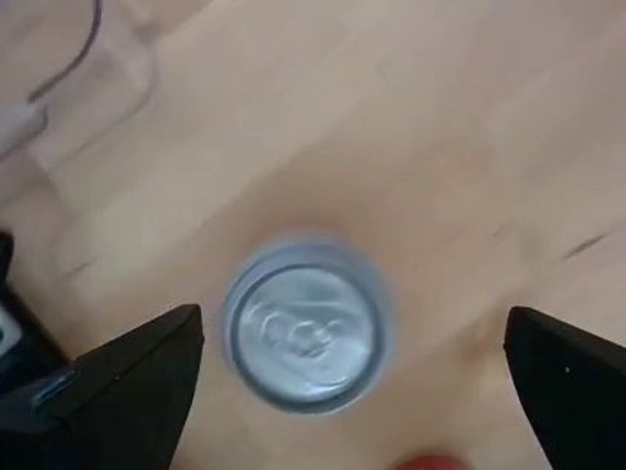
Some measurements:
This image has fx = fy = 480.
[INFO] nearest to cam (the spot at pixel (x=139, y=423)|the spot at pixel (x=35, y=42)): spot at pixel (x=139, y=423)
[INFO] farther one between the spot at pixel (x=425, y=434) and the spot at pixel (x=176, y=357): spot at pixel (x=425, y=434)
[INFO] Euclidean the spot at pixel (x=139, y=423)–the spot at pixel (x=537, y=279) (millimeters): 269
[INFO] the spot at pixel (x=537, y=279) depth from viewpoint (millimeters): 291
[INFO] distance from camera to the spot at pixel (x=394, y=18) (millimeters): 273
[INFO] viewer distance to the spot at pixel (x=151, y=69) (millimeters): 271
